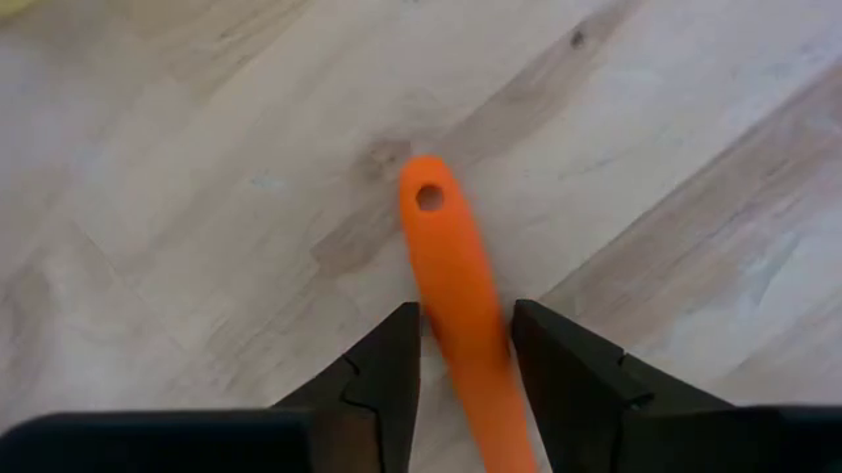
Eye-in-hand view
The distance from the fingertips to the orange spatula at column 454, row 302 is 0.006 m.
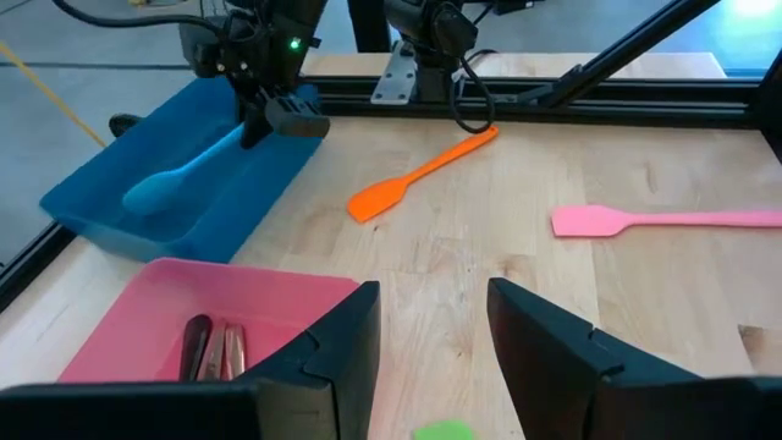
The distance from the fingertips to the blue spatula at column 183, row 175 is 0.421 m.
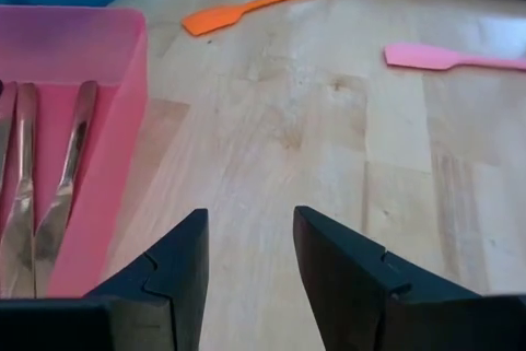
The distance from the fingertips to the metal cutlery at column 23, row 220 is 0.173 m.
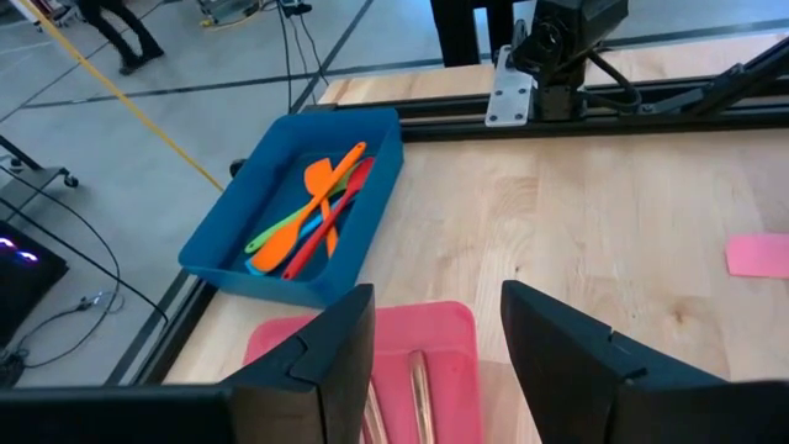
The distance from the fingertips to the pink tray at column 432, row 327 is 0.224 m.
